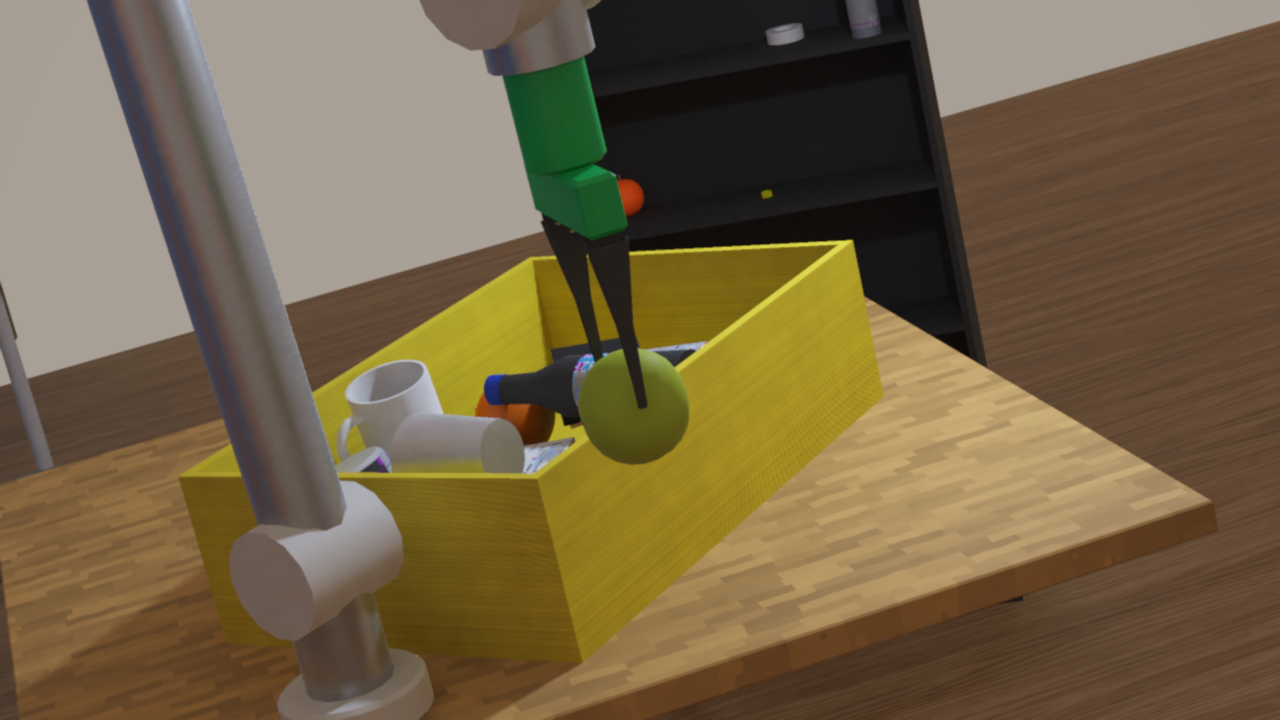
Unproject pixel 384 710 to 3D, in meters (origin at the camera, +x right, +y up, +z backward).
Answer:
(-0.209, -0.286, -2.068)

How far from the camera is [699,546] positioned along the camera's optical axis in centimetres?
230.0

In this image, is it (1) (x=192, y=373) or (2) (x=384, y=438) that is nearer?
(2) (x=384, y=438)

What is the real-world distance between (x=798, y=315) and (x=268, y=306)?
63.9 cm

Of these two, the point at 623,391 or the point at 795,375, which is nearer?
the point at 623,391

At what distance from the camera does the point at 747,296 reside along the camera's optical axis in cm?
263.8

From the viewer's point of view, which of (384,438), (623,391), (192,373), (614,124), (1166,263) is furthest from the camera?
(192,373)

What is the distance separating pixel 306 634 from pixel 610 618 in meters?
0.268

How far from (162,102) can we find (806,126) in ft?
7.400

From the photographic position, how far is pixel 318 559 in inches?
79.88

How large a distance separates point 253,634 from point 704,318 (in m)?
0.621

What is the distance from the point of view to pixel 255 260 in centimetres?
199.9

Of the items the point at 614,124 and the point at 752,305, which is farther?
the point at 614,124

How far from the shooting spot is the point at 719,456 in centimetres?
233.3

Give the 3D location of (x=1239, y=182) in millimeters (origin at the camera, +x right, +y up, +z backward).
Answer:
(1456, 431, -6151)

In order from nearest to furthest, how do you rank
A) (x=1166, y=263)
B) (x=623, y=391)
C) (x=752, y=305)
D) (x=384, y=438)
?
1. (x=623, y=391)
2. (x=384, y=438)
3. (x=752, y=305)
4. (x=1166, y=263)

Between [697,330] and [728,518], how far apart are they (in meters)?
0.387

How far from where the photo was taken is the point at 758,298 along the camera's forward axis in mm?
2632

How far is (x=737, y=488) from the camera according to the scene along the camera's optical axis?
235.9 centimetres

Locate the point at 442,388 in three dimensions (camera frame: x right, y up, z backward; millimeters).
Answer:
(-205, -30, -2624)

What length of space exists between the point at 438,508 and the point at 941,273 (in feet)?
6.961

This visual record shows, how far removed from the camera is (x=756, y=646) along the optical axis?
2094 mm

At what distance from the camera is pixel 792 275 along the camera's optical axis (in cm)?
260.0
